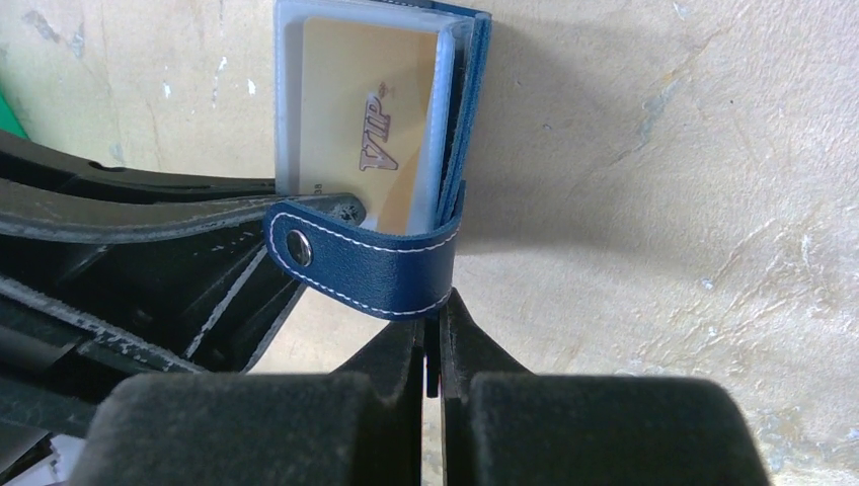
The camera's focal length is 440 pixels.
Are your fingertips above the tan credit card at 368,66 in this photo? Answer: No.
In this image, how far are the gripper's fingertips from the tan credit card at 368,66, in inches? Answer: Roughly 3.2 in.
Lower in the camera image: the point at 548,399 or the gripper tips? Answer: The point at 548,399 is lower in the camera image.
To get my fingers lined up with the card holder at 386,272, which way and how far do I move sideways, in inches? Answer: Approximately 0.4 in left.
